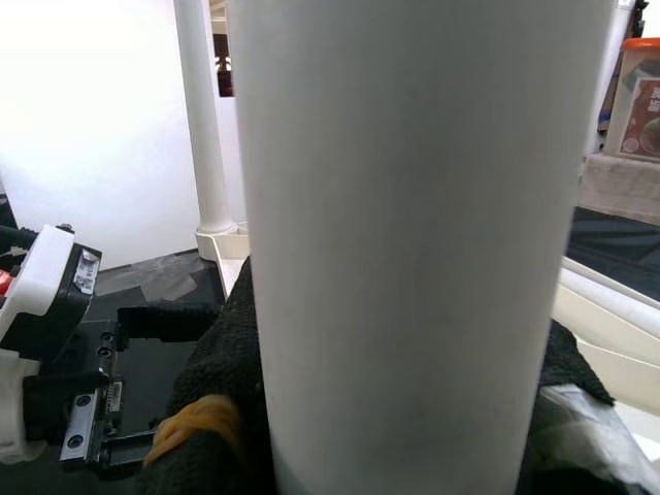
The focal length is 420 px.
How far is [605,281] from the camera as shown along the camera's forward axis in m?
0.394

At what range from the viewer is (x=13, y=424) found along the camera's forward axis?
15.6 cm

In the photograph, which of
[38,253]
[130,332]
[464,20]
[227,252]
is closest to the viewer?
[464,20]

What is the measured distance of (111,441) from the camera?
18.4 cm

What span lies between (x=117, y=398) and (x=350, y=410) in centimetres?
17.3

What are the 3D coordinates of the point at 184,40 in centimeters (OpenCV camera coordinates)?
(-16.1, -21.7, 45.2)

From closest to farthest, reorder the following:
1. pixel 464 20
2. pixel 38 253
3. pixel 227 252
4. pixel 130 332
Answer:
pixel 464 20 < pixel 38 253 < pixel 130 332 < pixel 227 252

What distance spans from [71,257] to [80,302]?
2.5 cm

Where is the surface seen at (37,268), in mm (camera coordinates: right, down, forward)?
(-102, 10, 144)

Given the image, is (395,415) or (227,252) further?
(227,252)

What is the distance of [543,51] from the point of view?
47 mm

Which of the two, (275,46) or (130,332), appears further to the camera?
(130,332)

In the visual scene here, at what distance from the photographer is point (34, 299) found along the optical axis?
14.2 cm

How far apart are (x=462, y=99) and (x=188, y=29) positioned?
19.06 inches

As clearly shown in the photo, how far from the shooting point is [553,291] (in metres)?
0.061

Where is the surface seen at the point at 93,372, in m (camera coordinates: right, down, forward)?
(-0.101, 0.056, 0.175)

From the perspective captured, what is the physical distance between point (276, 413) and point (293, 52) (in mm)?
50

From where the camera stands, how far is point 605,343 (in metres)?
0.325

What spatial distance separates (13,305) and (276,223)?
0.403 ft

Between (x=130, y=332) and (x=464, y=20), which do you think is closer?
(x=464, y=20)

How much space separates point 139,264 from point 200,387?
1.694 ft

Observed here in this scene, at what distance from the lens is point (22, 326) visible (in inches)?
5.45

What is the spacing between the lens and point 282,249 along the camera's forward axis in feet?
0.193
